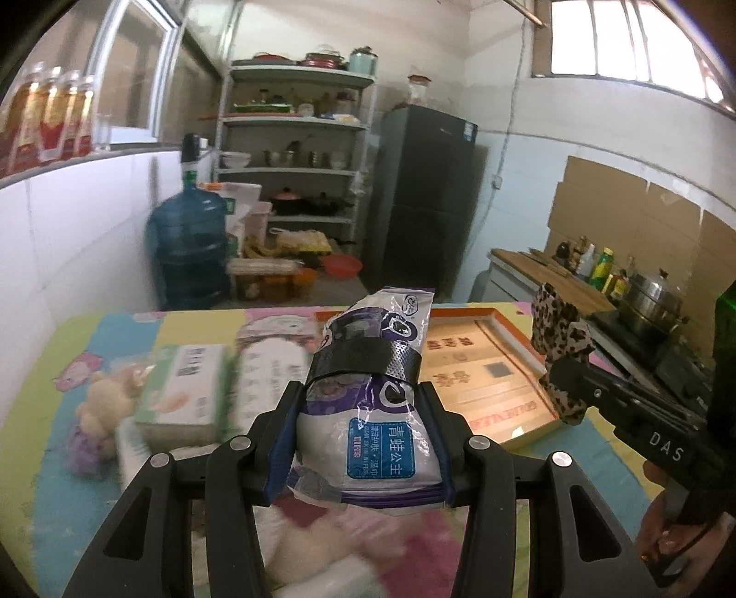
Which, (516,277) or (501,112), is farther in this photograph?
(501,112)

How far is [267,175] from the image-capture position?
180.7 centimetres

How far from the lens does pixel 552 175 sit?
1.274m

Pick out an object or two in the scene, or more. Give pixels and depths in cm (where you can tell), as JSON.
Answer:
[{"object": "green tissue box", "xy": [184, 396], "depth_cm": 16.7}, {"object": "blue water jug", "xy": [189, 244]}, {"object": "cream plush toy", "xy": [104, 405]}]

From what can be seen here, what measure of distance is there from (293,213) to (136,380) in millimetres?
1824

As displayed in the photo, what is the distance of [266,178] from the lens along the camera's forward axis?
181.4cm

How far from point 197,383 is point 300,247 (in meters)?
1.228

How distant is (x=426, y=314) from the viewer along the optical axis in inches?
5.66

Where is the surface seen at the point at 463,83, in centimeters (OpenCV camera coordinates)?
(89.4, -204.4, 177.2)

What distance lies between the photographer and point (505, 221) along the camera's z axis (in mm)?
1728

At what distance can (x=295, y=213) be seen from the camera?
6.048 ft

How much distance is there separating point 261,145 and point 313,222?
2.386 ft

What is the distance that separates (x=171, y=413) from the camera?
0.153m

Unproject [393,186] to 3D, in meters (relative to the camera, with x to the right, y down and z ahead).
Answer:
(0.200, -0.848, 1.743)

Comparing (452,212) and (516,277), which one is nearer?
(516,277)

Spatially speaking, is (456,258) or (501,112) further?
(456,258)

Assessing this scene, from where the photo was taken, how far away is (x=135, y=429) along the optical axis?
0.475 ft

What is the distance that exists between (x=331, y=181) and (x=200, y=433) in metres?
2.159
